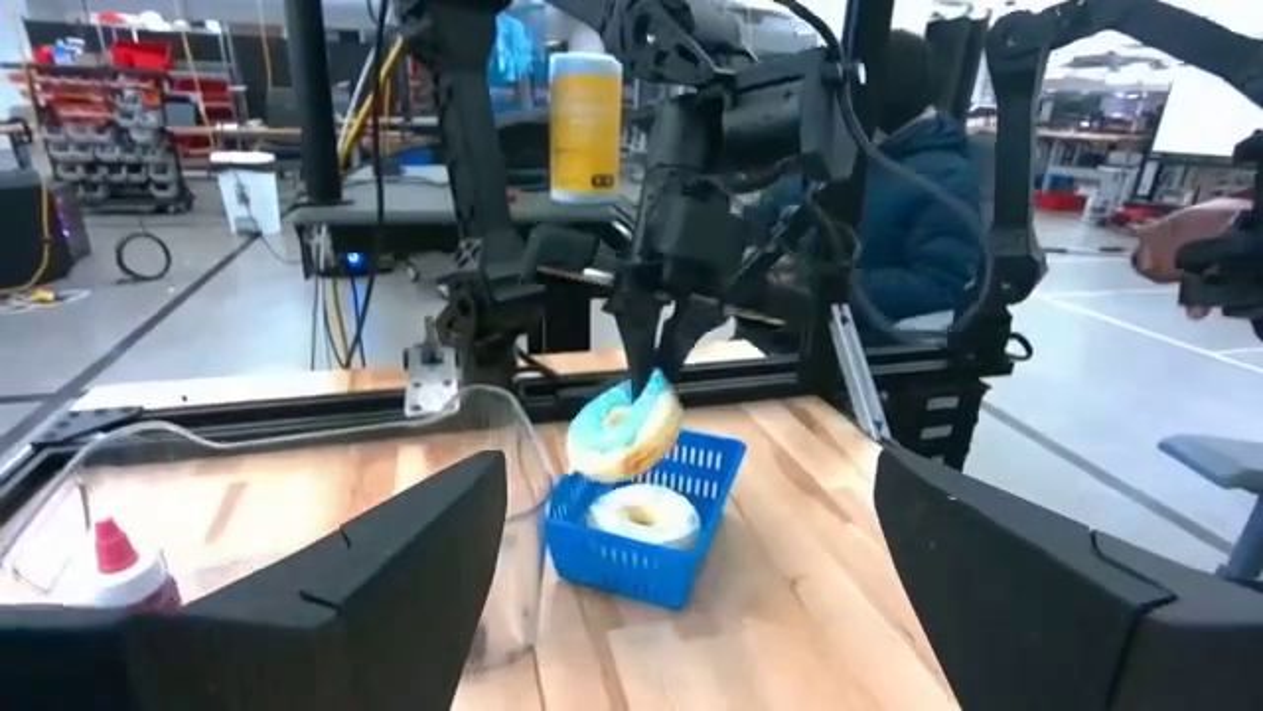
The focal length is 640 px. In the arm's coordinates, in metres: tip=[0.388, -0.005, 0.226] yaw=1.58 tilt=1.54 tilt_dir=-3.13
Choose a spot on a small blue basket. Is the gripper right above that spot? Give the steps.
Small blue basket: at (671, 550)
Where the gripper would land: below the image
Error right in the image ≈ 0.014 m
Error up in the image ≈ 0.226 m
Image right, in the arm's axes = (cos(yaw), sin(yaw)) = (cos(1.58), sin(1.58)) = (-0.009, 1.000)
Image up, in the arm's axes = (-sin(yaw), cos(yaw)) = (-1.000, -0.009)
Move = error right × image right + error up × image up = 0.014 × (-0.009, 1.000) + 0.226 × (-1.000, -0.009) = (-0.226, 0.012) m
Goal = tip + move = (0.388, -0.005) + (-0.226, 0.012) = (0.162, 0.007) m
Length of the move = √((-0.226)² + 0.012²) = 0.226 m
Lined up (within 0.02 m)? 0.226 ≥ 0.02, so no
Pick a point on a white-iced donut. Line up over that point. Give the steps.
White-iced donut: at (642, 516)
Where the gripper would land: below the image
Error right in the image ≈ -0.004 m
Error up in the image ≈ 0.293 m
Image right, in the arm's axes = (cos(yaw), sin(yaw)) = (cos(1.58), sin(1.58)) = (-0.009, 1.000)
Image up, in the arm's axes = (-sin(yaw), cos(yaw)) = (-1.000, -0.009)
Move = error right × image right + error up × image up = -0.004 × (-0.009, 1.000) + 0.293 × (-1.000, -0.009) = (-0.293, -0.007) m
Goal = tip + move = (0.388, -0.005) + (-0.293, -0.007) = (0.095, -0.012) m
Length of the move = √((-0.293)² + (-0.007)²) = 0.293 m
Lined up to begin with (within 0.02 m)? 0.293 ≥ 0.02, so no
